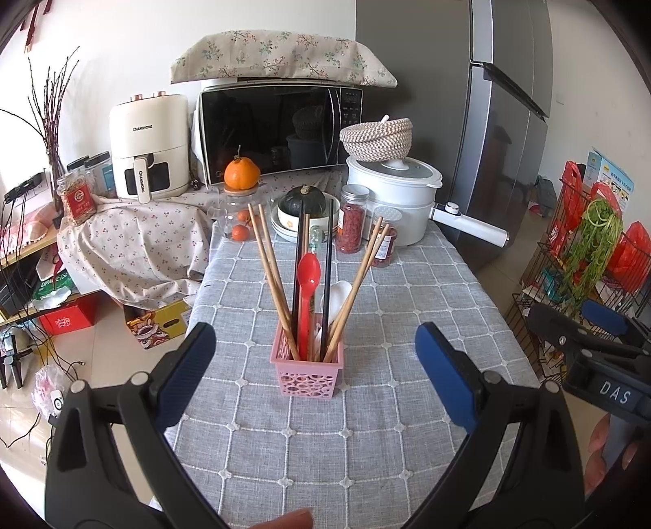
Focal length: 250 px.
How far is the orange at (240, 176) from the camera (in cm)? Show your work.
Real size ≈ 8.0 cm
Opposite edges: (229, 190), (253, 161)
Size in the image = sqrt((253 - 229)^2 + (190 - 161)^2) = 38 px
Depth = focal length * real size / size in the image = 250 * 8.0 / 38 = 52.6 cm
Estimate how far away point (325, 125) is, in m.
0.62
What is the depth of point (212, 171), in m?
0.55
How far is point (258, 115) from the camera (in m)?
0.53
